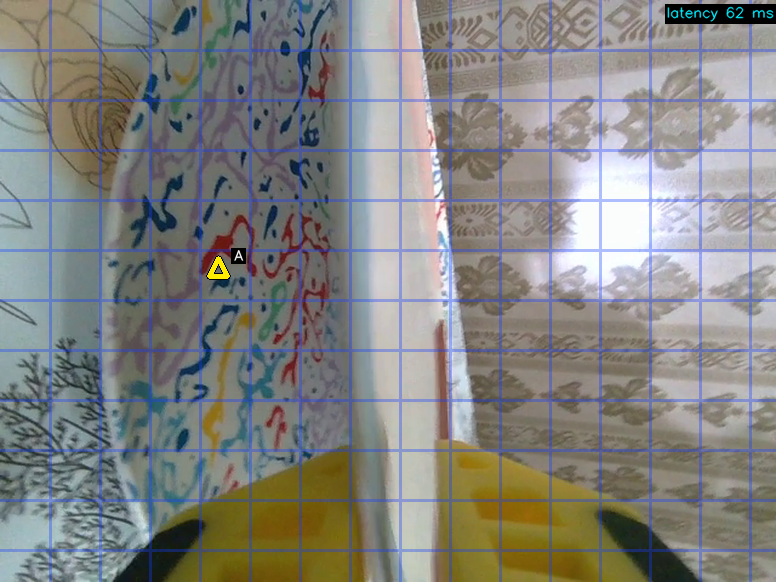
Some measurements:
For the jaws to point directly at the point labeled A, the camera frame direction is up.
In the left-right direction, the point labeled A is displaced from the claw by 48 millimeters to the left.
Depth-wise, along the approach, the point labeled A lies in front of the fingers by 46 millimeters.
